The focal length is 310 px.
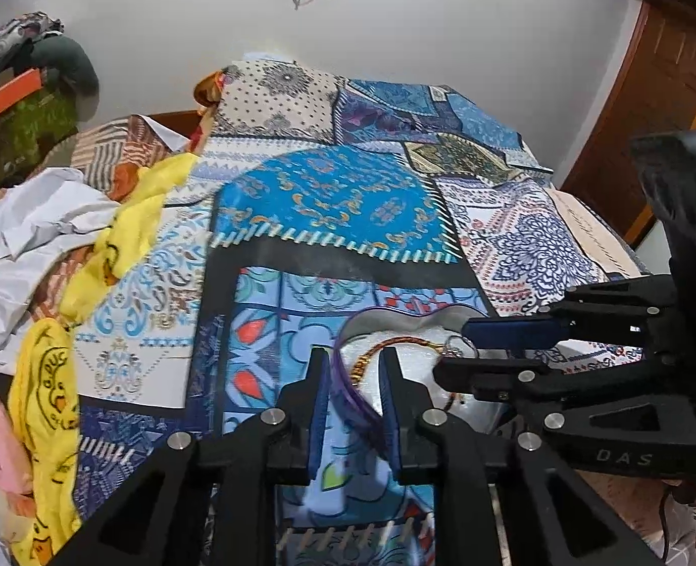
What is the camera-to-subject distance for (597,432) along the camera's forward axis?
0.204 ft

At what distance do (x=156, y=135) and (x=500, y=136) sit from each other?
0.940m

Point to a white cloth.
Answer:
[27, 237]

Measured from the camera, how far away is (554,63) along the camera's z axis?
3.905 feet

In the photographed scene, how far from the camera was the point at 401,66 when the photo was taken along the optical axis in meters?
1.221

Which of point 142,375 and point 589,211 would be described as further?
point 589,211

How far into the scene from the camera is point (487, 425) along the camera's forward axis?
0.133 metres

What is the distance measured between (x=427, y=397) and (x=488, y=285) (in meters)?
0.189

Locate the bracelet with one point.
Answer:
(395, 343)

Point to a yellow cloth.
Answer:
(47, 399)

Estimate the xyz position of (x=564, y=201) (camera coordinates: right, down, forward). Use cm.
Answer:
(36.3, -13.6, 41.5)

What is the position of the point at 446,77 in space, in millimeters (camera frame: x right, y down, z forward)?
(500, -1056, 1279)

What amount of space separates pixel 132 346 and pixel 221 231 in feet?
0.373

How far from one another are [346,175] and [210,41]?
126.8 centimetres

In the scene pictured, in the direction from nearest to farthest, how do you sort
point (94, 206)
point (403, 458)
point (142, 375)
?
point (403, 458) < point (142, 375) < point (94, 206)

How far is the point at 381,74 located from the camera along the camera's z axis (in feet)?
4.069

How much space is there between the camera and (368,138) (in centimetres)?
57.1

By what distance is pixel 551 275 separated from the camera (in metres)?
0.216

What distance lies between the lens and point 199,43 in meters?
0.931

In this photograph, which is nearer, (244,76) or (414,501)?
(414,501)
